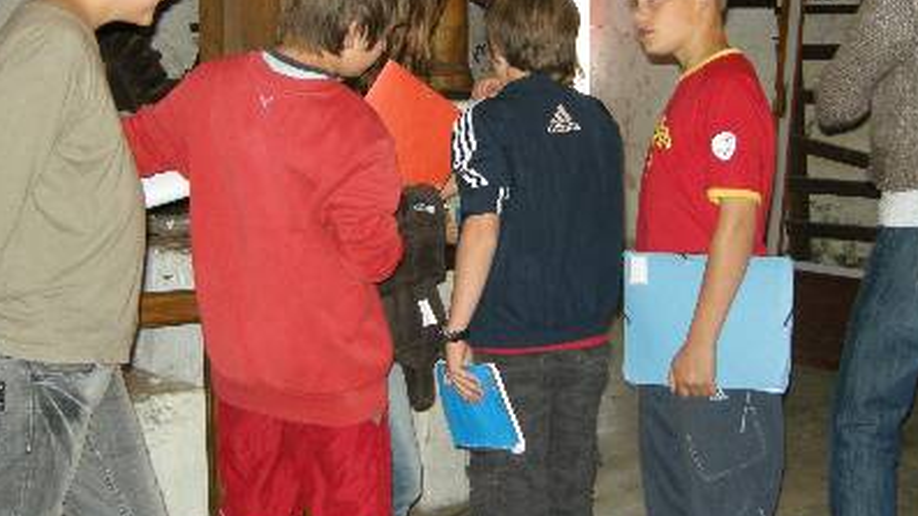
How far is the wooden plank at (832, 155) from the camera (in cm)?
755.3
